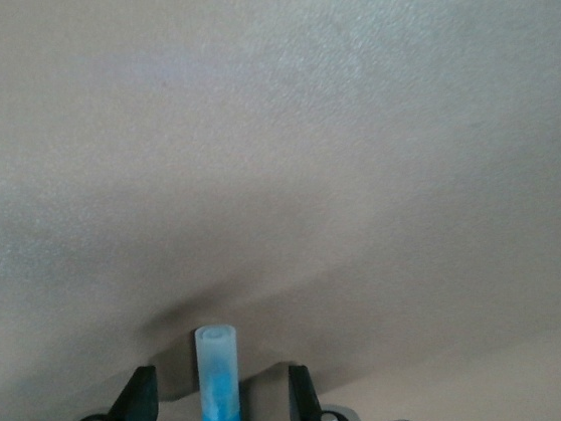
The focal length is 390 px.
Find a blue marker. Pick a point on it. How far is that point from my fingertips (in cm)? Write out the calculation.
Where the fingertips would meet: at (222, 384), depth ≈ 16.4 cm
Blue marker: at (215, 339), depth ≈ 14.7 cm
Ahead = object depth - fingertip depth = 14.7 - 16.4 = -1.7 cm
Right of the fingertips ≈ -0.1 cm
Down from the fingertips ≈ -2.3 cm
Total distance = √(ahead² + right² + down²) = √((-1.7)² + (-0.1)² + (-2.3)²) = 2.9 cm
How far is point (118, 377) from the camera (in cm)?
15.9
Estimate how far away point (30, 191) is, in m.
0.140
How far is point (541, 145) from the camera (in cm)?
14.1
